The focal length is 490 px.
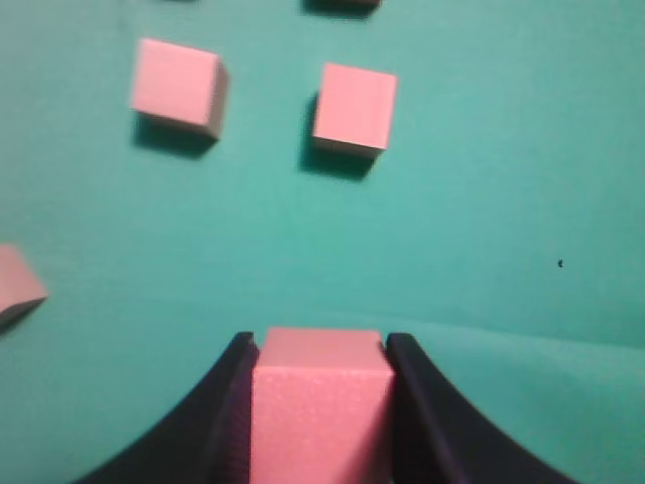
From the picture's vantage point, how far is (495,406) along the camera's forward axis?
238 mm

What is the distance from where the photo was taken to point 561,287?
0.783 feet

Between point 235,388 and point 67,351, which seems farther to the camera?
point 67,351

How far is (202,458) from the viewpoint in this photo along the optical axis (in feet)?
0.23

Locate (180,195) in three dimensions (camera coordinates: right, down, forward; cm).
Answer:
(-6.8, -1.4, 23.3)

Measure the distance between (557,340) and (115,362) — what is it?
210mm

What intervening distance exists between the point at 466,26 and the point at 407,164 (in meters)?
0.07

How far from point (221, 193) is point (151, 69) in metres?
0.06

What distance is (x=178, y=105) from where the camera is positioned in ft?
0.66

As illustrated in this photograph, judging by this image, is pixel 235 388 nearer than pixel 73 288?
Yes

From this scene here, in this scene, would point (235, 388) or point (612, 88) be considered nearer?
point (235, 388)

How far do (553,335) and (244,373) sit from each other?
191mm

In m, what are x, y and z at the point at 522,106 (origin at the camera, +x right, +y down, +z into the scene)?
(0.094, -0.056, 0.238)

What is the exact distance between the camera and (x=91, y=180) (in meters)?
0.23

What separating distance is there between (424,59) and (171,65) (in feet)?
0.38

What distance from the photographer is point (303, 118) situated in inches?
9.24

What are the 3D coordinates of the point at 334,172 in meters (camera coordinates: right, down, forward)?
(0.004, -0.024, 0.234)

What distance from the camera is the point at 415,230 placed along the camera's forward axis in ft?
0.78

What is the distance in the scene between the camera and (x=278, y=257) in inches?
9.24

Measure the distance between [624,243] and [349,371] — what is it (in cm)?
19.7

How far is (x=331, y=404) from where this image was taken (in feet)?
0.33
